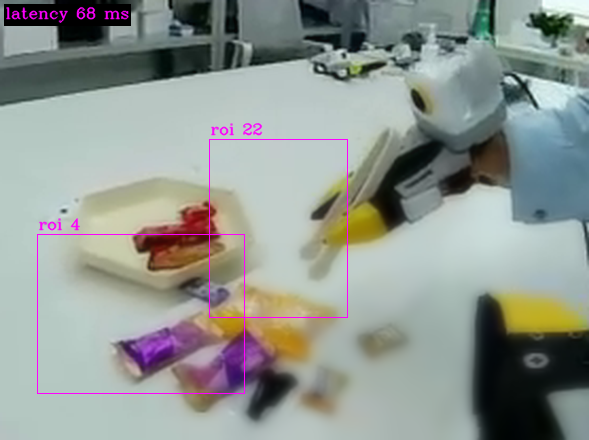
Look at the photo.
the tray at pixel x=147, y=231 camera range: 19.5 in
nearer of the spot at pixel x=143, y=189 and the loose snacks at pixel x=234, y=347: The loose snacks at pixel x=234, y=347
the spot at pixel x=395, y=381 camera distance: 14.1 in
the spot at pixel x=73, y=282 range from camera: 16.6 in
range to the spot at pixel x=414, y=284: 18.9 in
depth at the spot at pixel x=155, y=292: 16.9 in
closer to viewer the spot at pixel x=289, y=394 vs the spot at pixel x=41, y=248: The spot at pixel x=289, y=394
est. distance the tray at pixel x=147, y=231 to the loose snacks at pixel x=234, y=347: 8.1 in
